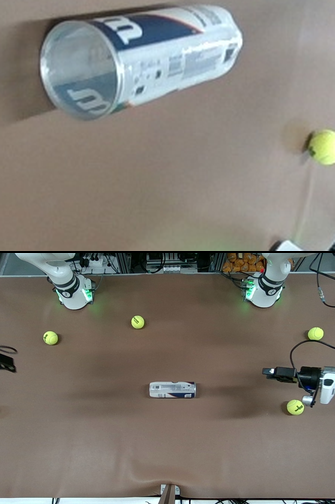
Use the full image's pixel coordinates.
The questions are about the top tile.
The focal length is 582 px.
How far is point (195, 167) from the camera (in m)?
0.742
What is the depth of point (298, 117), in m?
1.039
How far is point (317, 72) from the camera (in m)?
1.052
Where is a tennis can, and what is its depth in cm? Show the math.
Position in the image: (141, 62)
Opposite edges: (135, 13), (146, 101)
Span in pixels = sqrt((146 - 135)**2 + (101 - 13)**2) = 89 px
Physical span ~ 7.3 cm
Depth = focal length * physical span / span in pixels = 582 * 7.3 / 89 = 47.7 cm
